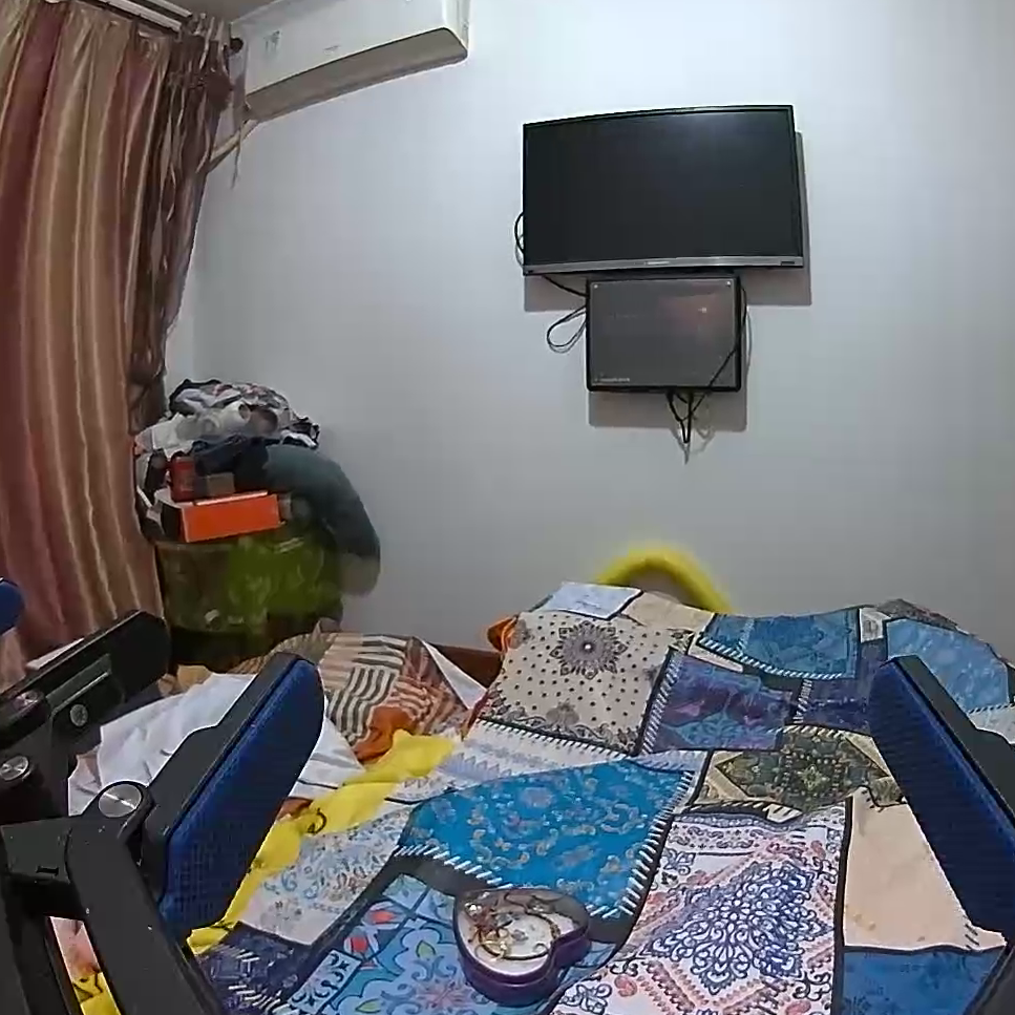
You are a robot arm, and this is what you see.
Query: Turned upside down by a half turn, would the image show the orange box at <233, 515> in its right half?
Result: Yes
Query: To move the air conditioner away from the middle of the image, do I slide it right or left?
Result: Left
